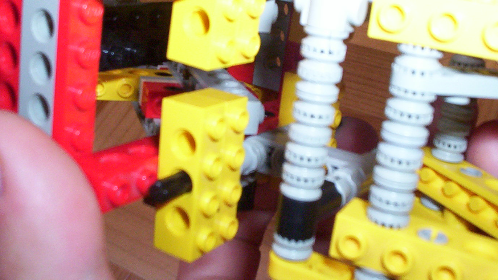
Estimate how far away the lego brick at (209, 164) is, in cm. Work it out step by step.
Edge pixels: (207, 88), (193, 260)
Physical span ≈ 3.6 cm
Apparent span = √((207 − 193)² + (260 − 88)²) = 173 px
Focal length ≈ 650 px
Depth = focal length × physical span / apparent span = 650 × 3.6 / 173 = 13.5 cm
